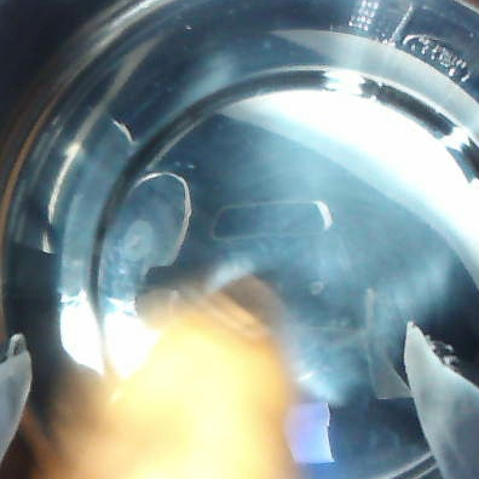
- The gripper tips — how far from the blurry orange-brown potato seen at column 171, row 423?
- It measures 1.7 inches.
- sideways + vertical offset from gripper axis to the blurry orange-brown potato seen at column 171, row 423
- Shift 0.6 inches left and 1.4 inches down.
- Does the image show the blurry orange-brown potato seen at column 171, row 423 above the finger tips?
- No.
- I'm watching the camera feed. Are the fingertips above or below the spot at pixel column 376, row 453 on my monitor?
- In the frame, the fingertips are above the spot at pixel column 376, row 453.
